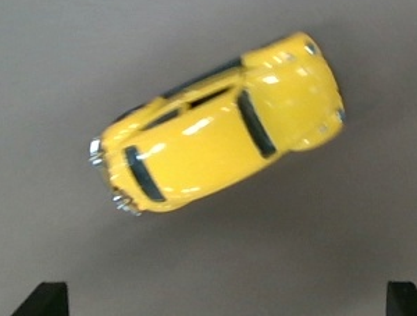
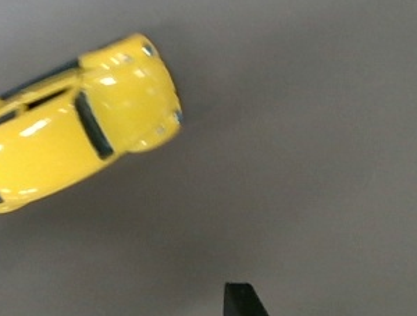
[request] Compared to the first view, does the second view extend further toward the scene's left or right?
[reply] Right.
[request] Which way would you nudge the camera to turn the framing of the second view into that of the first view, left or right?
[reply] Left.
